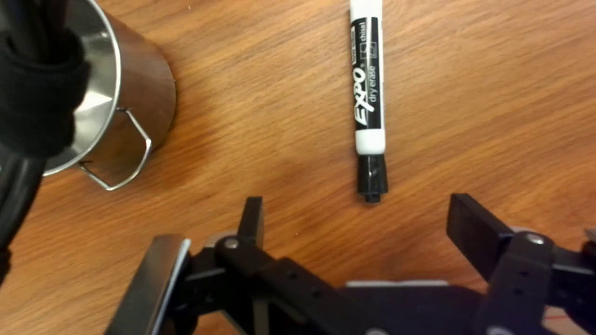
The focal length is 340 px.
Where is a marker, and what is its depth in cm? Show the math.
Position in the image: (369, 93)
Edge pixels: (353, 101), (383, 101)
Span in pixels = 383 - 353 = 30 px
Actual span ≈ 1.7 cm
Distance from the camera = focal length * actual span / span in pixels = 340 * 1.7 / 30 = 19.3 cm
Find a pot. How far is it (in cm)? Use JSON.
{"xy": [145, 79], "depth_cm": 17.7}
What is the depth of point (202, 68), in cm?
22.3
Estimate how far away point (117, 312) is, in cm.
8.6
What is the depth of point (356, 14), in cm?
20.5
